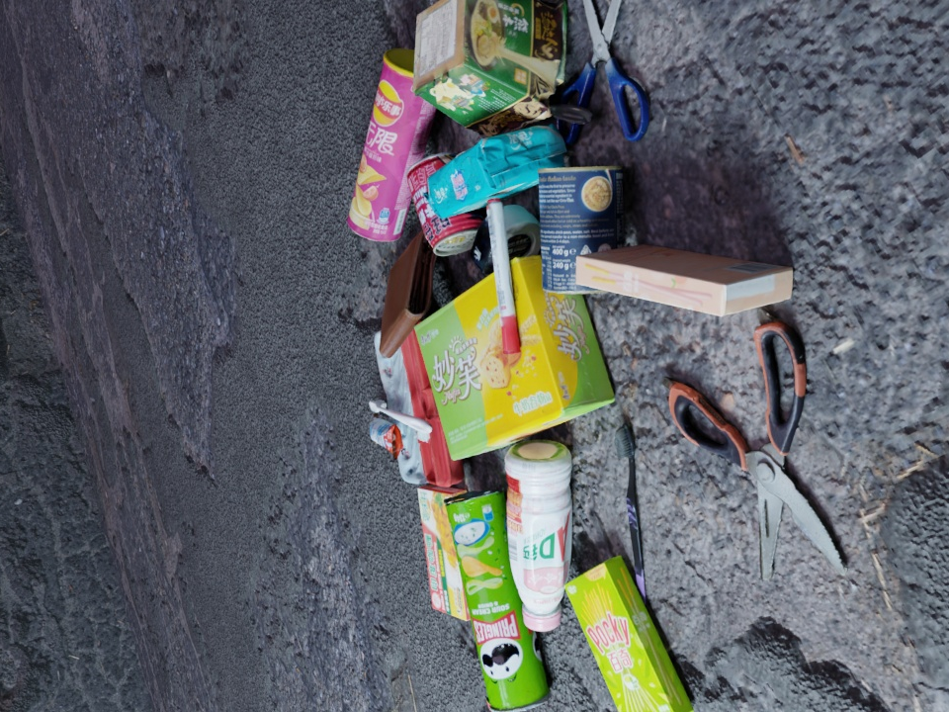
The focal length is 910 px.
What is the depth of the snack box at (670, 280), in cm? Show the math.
Edge pixels: (576, 263), (791, 297)
Actual span ≈ 17.4 cm
Span in the image = sqrt((791 - 576)^2 + (297 - 263)^2) = 218 px
Depth = focal length * actual span / span in the image = 910 * 17.4 / 218 = 72.6 cm
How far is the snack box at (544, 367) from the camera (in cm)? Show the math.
Edge pixels: (485, 277), (535, 433)
Actual span ≈ 16.8 cm
Span in the image = sqrt((535 - 485)^2 + (433 - 277)^2) = 164 px
Depth = focal length * actual span / span in the image = 910 * 16.8 / 164 = 93.2 cm
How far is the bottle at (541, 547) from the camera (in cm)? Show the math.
Edge pixels: (538, 440), (538, 631)
Actual span ≈ 19.7 cm
Span in the image = 631 - 440 = 191 px
Depth = focal length * actual span / span in the image = 910 * 19.7 / 191 = 93.9 cm
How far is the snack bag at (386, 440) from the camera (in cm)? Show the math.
Edge pixels: (369, 423), (402, 449)
Actual span ≈ 5.3 cm
Span in the image = sqrt((402 - 369)^2 + (449 - 423)^2) = 42 px
Depth = focal length * actual span / span in the image = 910 * 5.3 / 42 = 114.8 cm
